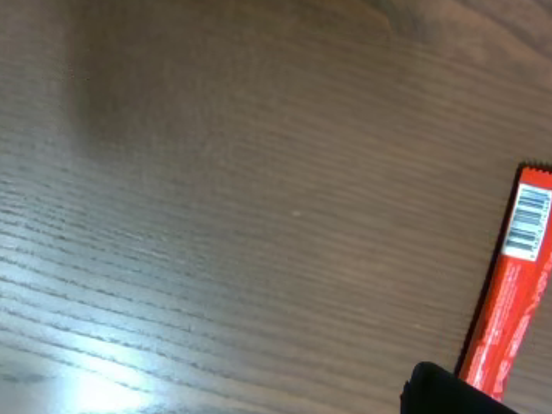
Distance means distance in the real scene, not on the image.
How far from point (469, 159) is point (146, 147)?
144mm

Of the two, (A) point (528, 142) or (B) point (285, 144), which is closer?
(B) point (285, 144)

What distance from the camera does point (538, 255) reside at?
0.253m

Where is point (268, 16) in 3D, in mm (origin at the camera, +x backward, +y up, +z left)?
(-199, 75, 4)

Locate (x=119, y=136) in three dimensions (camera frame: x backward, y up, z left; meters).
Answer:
(-0.192, 0.028, 0.062)

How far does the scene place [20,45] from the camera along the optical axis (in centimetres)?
17.3

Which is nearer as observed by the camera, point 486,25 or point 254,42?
point 254,42

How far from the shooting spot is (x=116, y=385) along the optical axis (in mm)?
216

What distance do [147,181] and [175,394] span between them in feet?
0.330

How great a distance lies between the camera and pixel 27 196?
18.6cm

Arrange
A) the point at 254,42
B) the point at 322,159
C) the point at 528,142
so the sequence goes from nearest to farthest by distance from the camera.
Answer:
the point at 254,42
the point at 322,159
the point at 528,142

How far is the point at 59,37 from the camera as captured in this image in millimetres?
177

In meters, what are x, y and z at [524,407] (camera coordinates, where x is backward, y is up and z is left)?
(-0.287, -0.106, -0.129)

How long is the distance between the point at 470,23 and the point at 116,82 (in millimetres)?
149

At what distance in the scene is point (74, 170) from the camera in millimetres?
189

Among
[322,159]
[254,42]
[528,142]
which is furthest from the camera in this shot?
[528,142]

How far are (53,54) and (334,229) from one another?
0.450ft

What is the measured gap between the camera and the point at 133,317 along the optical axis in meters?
0.211

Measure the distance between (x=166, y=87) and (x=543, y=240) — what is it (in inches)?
7.29

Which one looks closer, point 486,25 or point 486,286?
point 486,25

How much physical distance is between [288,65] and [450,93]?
0.241 ft

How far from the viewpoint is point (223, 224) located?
21.3cm

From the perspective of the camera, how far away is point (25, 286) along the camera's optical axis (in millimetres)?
194
